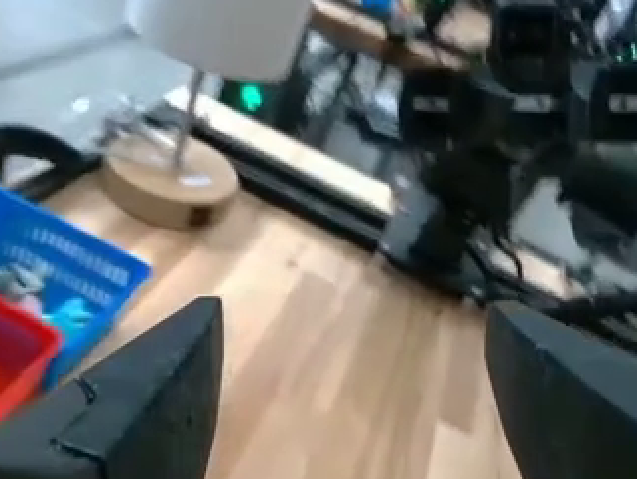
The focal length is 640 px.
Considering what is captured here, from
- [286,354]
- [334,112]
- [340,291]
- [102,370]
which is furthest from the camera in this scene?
[334,112]

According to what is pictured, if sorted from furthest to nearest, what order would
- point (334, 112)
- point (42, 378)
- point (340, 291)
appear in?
point (334, 112)
point (340, 291)
point (42, 378)

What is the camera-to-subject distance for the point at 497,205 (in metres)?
0.66

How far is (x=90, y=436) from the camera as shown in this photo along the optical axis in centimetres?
6.2

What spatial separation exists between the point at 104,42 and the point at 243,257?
9.768ft

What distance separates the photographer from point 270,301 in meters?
0.60

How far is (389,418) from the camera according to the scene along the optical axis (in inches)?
21.00

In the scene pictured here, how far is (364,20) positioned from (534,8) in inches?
53.25

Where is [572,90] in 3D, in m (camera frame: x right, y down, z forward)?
(0.179, -0.105, 0.456)

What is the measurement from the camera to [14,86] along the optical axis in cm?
254.8

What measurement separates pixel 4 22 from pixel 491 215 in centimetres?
306.1

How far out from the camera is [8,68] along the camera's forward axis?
2.67m

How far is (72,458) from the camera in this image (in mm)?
58

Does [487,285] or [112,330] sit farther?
[487,285]

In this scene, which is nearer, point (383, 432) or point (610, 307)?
point (383, 432)

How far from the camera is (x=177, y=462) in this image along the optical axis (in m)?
0.08

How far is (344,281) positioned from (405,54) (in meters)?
1.21

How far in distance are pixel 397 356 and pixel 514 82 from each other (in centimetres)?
26.4

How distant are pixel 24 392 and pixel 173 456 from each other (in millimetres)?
344

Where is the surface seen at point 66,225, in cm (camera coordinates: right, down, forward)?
(-19.4, -1.1, 48.9)

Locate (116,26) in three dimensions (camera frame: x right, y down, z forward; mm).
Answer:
(-1117, -1170, 3480)

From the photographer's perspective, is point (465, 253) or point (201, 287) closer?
point (201, 287)

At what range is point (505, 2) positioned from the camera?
1.645 ft
